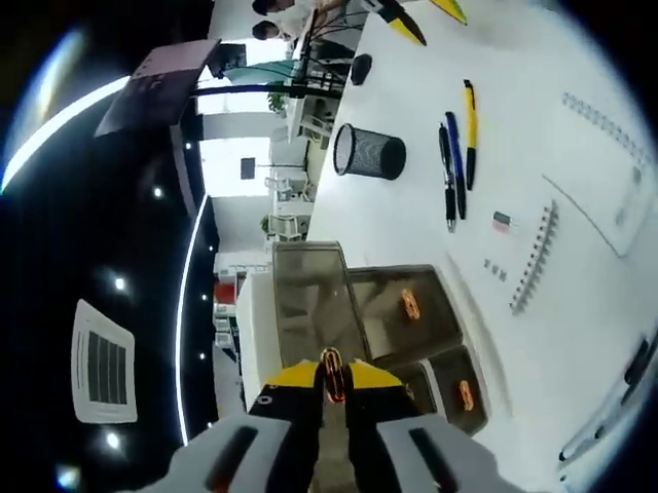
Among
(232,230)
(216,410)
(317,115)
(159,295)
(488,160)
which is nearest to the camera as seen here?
(488,160)

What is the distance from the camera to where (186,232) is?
3847mm

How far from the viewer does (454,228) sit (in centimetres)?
23.2

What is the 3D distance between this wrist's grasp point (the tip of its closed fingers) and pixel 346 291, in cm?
7.1

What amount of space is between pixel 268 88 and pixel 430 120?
0.728m

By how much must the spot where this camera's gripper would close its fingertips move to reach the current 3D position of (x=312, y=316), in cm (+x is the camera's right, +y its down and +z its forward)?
(-1.6, -0.3, 5.5)

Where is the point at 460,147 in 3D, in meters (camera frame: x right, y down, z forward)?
(0.153, -0.138, 0.203)

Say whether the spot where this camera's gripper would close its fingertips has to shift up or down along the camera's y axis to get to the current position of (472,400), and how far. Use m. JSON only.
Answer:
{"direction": "down", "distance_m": 0.098}

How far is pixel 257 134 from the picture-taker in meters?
3.920

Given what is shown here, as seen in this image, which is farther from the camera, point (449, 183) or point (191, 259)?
point (191, 259)

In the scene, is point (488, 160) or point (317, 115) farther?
point (317, 115)

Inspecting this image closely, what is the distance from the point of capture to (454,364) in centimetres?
18.5

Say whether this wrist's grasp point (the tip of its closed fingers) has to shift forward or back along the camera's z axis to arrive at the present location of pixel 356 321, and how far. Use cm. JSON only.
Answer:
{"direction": "forward", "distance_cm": 5.9}

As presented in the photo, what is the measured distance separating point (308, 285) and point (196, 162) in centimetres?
537.4

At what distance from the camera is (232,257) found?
562.9cm

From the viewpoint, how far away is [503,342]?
0.529 ft

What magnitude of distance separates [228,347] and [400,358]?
5349mm

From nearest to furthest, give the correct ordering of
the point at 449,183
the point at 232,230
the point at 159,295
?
the point at 449,183, the point at 159,295, the point at 232,230

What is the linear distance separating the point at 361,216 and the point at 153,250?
3.626 meters

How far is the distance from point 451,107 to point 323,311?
0.292 metres

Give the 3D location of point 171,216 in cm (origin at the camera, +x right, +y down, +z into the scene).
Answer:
(-303.2, -83.8, 315.4)

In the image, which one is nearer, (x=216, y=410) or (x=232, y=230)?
(x=216, y=410)

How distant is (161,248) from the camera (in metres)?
2.855

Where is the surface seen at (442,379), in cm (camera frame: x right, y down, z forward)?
(10.8, 11.8, 17.2)

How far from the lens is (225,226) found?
5462 mm

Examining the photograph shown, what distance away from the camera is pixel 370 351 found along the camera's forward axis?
17.2 centimetres

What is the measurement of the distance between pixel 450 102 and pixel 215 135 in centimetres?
508.3
